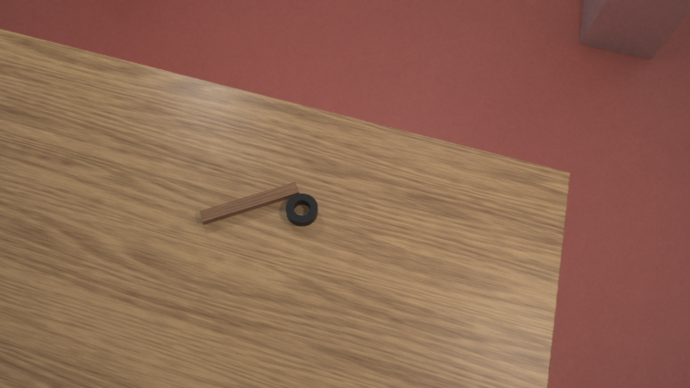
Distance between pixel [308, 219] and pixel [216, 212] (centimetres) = 17
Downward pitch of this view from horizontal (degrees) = 62
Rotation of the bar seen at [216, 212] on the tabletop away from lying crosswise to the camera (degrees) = 21
